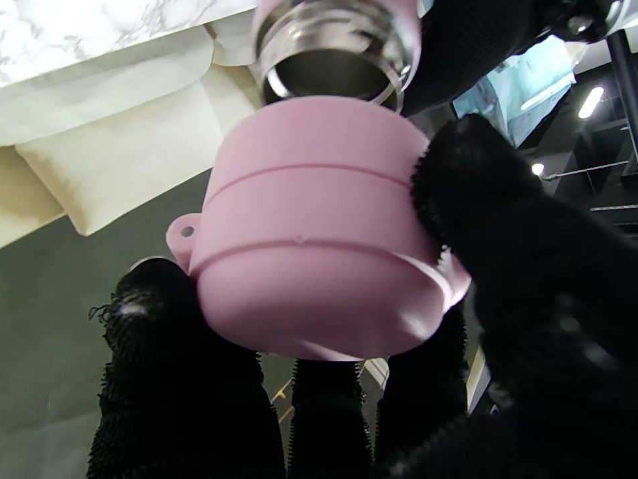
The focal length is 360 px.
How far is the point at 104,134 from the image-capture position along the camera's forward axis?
56.7 centimetres

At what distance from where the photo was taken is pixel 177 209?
64.6 cm

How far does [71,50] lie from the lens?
0.387m

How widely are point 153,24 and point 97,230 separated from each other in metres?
0.305

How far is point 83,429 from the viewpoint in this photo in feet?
1.582

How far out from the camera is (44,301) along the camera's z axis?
48.9 cm

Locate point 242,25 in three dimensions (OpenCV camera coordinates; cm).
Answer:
(-15.5, -43.6, 74.4)

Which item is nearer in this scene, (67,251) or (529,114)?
(67,251)

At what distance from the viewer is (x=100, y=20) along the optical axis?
366mm

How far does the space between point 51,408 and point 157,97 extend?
0.492 m

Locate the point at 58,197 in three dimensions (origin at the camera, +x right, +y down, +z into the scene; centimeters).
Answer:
(-37.4, -6.0, 51.9)

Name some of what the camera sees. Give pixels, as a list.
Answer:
- pink lid [313, 233]

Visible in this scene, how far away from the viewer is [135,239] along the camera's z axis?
1.938ft

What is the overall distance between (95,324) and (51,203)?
0.605 feet

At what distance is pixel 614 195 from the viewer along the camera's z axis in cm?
355.7

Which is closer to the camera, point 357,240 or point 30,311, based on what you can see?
point 357,240

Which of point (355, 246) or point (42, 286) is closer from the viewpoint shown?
point (355, 246)

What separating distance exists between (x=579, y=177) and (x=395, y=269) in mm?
4677
